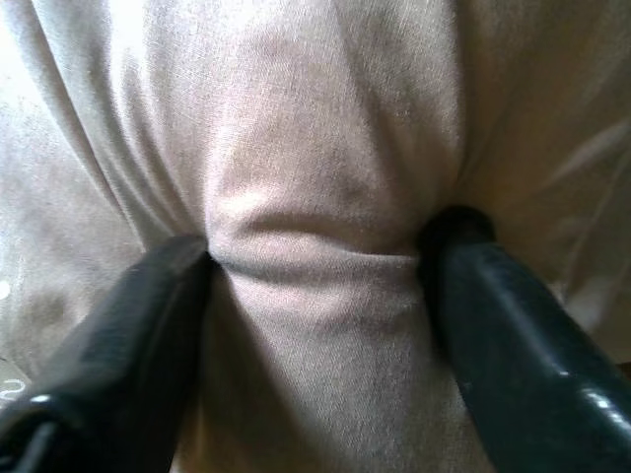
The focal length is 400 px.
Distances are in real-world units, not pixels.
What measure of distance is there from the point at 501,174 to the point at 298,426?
67 mm

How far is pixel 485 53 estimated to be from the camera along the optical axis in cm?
7.0

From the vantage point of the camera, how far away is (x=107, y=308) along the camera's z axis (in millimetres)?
63

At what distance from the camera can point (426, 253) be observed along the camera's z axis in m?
0.088

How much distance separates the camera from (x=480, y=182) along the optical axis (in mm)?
87

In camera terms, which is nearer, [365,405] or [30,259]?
[365,405]

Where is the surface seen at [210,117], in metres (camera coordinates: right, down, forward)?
(-0.021, -0.023, 0.077)

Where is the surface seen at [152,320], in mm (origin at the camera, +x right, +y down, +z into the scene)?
(-26, 13, 62)

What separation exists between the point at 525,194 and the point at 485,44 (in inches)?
1.42

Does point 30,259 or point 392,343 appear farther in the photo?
point 30,259

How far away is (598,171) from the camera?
0.087 metres

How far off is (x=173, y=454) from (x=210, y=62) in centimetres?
7.3

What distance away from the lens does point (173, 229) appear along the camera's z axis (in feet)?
0.305

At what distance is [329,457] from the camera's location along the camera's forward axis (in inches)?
2.93

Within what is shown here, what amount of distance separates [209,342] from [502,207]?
0.234 ft

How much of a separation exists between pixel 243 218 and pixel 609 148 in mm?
80

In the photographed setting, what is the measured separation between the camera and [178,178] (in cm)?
8.6

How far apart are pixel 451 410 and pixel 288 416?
3.4cm

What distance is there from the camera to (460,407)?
3.22 inches

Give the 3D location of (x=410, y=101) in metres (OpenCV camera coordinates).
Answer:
(0.017, -0.024, 0.071)
